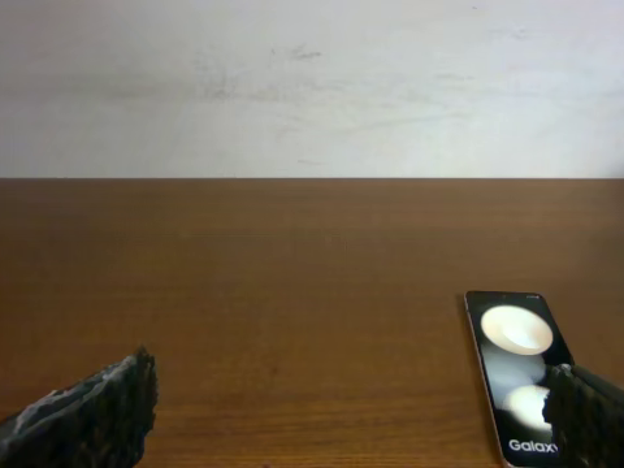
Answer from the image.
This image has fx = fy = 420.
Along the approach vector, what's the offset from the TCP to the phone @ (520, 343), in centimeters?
19 centimeters more.
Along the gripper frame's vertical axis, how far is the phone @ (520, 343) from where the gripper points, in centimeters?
Move 15 centimeters down.
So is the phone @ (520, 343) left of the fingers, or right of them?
Hmm, right.
